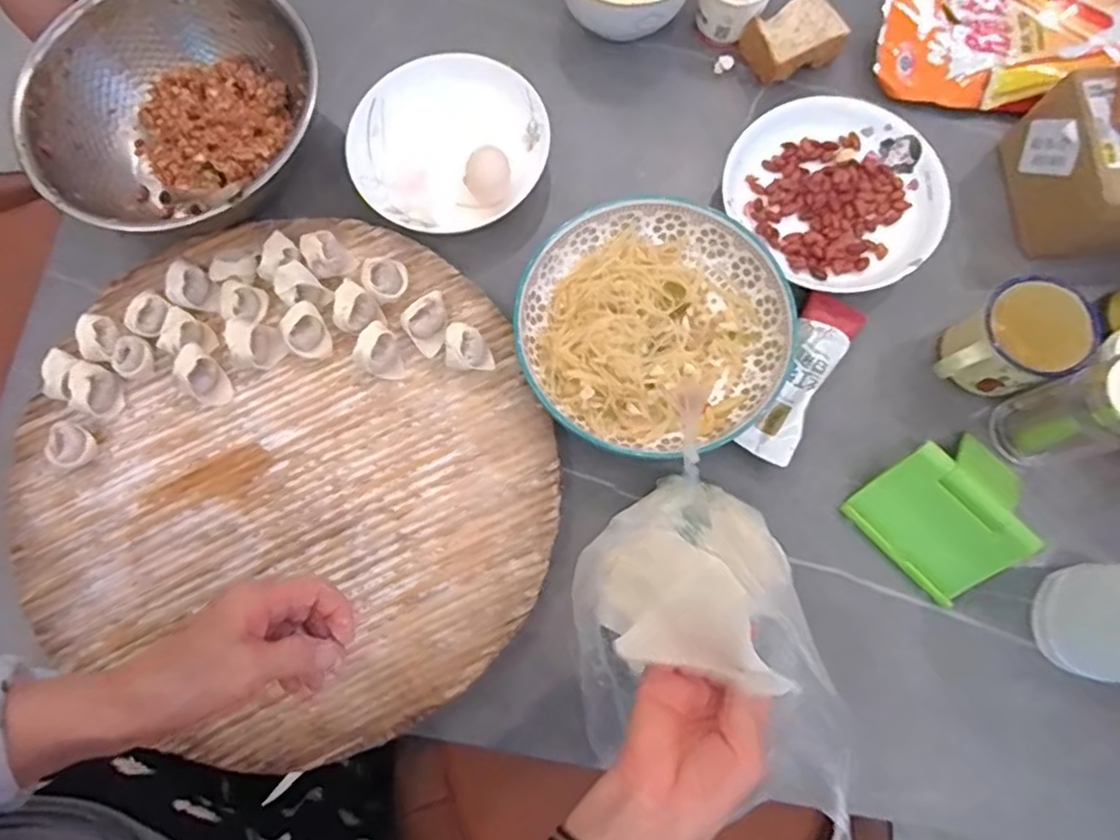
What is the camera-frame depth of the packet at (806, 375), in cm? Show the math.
Opposite edges: (841, 300), (757, 458)
True span across the line of sight: about 14.3 cm
Apparent span = sqrt((841 - 757)^2 + (458 - 300)^2) = 179 px
Focal length: about 660 px
Distance from the camera = focal length * true span / apparent span = 660 * 14.3 / 179 = 52.7 cm
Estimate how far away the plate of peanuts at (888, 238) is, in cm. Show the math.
Opposite edges: (720, 194), (951, 194)
True span across the line of sight: about 19.6 cm
Apparent span = 951 - 720 = 231 px
Distance from the camera = focal length * true span / apparent span = 660 * 19.6 / 231 = 56.0 cm
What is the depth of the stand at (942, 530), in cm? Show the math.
Opposite edges: (887, 558), (1014, 470)
True span across the line of sight: about 11.4 cm
Apparent span = sqrt((1014 - 887)^2 + (558 - 470)^2) = 155 px
Distance from the camera = focal length * true span / apparent span = 660 * 11.4 / 155 = 48.5 cm
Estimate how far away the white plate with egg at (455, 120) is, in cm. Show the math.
Opposite edges: (344, 142), (551, 142)
True span across the line of sight: about 18.3 cm
Apparent span = 551 - 344 = 207 px
Distance from the camera = focal length * true span / apparent span = 660 * 18.3 / 207 = 58.3 cm
